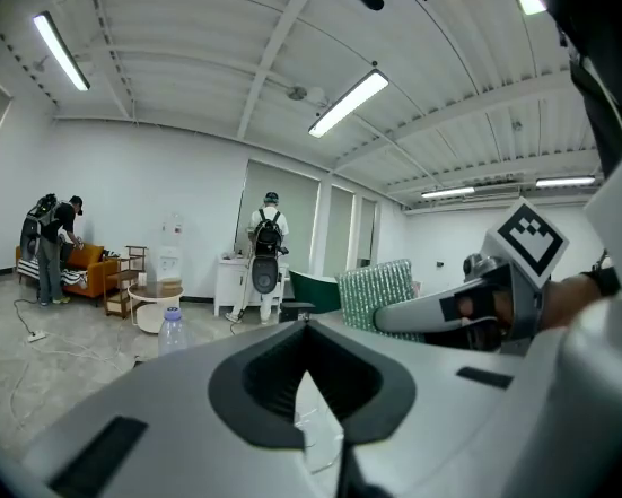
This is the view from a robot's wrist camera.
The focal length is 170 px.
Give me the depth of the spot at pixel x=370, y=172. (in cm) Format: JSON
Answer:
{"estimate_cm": 346}
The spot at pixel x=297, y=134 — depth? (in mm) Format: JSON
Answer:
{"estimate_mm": 2432}
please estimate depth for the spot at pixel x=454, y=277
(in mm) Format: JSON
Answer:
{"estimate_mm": 3747}
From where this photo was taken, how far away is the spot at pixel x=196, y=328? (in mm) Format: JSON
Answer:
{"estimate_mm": 1657}
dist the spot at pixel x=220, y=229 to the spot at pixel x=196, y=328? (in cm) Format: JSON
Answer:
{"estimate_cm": 152}
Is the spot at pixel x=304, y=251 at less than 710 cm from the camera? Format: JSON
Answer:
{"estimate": true}
